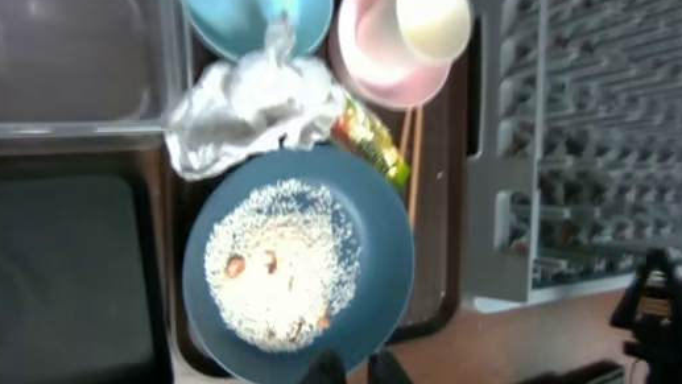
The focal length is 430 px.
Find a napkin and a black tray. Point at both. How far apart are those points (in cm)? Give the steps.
Napkin: at (252, 108), depth: about 31.8 cm
Black tray: at (48, 287), depth: about 30.4 cm
Difference in the image plane: about 19.5 cm
Depth difference = 31.8 - 30.4 = 1.4 cm
Straight-line distance = sqrt(difference in the image plane^2 + depth difference^2) = sqrt(19.5^2 + 1.4^2) = 19.6 cm
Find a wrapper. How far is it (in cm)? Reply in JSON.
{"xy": [371, 132], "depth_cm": 40.8}
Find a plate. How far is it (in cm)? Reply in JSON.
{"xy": [393, 268], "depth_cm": 41.1}
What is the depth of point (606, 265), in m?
0.589
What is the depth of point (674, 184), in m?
0.627
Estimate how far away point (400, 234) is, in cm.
40.2
